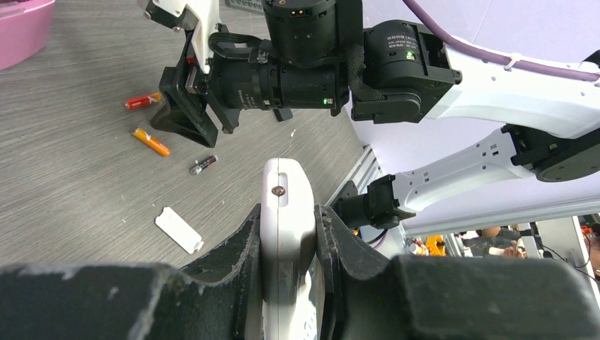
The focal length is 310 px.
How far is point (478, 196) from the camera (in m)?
0.807
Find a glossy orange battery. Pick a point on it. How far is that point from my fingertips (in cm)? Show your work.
Where the fingertips would meet: at (293, 208), depth: about 14.9 cm
Glossy orange battery: at (140, 134), depth: about 32.4 cm
Ahead = object depth - fingertip depth = 32.4 - 14.9 = 17.5 cm
Right of the fingertips: about -16.7 cm
Down from the fingertips: about -5.7 cm
Distance = sqrt(ahead^2 + right^2 + down^2) = sqrt(17.5^2 + (-16.7)^2 + (-5.7)^2) = 24.9 cm
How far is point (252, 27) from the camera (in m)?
0.564
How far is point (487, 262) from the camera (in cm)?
3.5
